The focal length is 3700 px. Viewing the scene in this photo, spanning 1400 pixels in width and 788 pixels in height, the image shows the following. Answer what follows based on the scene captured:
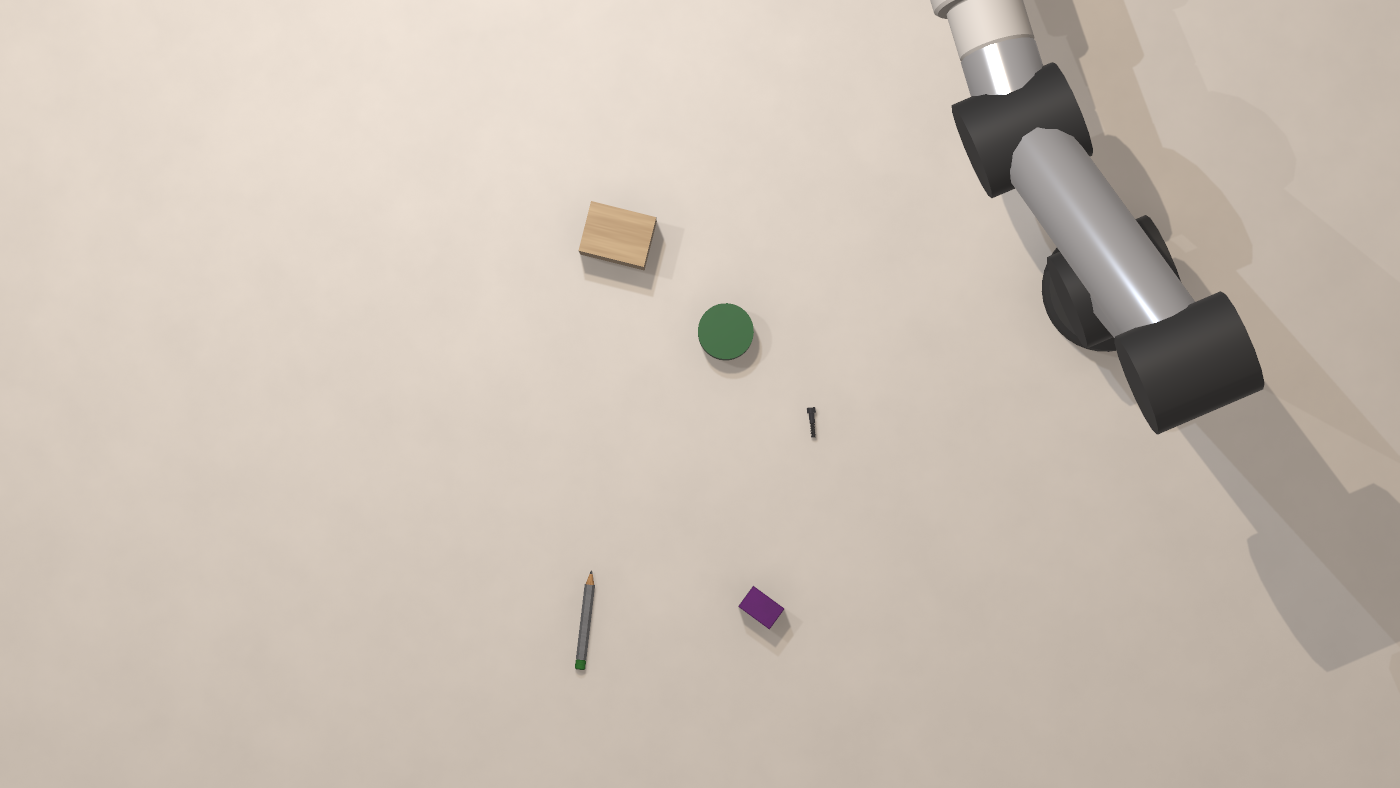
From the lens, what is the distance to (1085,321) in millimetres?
3110

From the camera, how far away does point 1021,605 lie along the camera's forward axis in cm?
322.7

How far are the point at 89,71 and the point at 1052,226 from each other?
0.868 meters

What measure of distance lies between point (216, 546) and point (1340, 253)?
3.333ft

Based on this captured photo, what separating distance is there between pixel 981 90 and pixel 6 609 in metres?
0.960

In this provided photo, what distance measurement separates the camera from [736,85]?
3244 mm

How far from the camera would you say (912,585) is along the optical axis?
3.227 m

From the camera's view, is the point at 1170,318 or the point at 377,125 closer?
the point at 1170,318

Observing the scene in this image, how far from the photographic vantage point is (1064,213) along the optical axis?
9.835 feet

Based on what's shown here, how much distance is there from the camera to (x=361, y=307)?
3237mm

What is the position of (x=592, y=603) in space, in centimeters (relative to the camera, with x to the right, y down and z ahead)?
(-9.4, 18.3, 322.2)

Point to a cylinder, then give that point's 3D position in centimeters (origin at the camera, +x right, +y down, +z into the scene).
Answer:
[725, 331], at (2.2, -5.4, 320.9)

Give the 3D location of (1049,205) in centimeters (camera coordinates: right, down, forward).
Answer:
(28.4, -15.3, 300.9)

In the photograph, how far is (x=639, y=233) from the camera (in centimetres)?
319.4

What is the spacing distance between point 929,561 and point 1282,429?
33.0 cm

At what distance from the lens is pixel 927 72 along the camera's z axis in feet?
10.644

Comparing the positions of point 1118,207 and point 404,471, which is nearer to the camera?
point 1118,207
